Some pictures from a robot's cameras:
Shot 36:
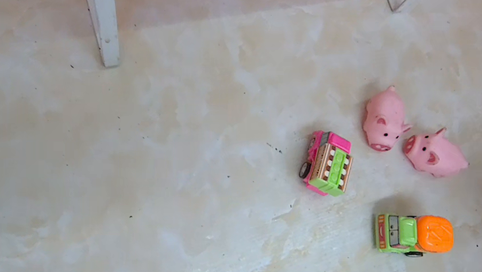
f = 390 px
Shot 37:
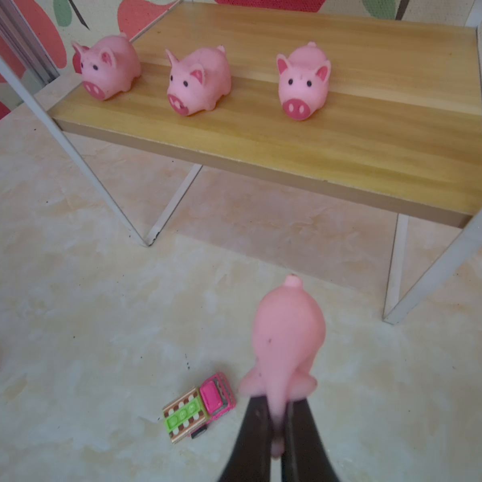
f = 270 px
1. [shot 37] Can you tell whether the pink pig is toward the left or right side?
Left
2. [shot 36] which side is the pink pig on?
Right
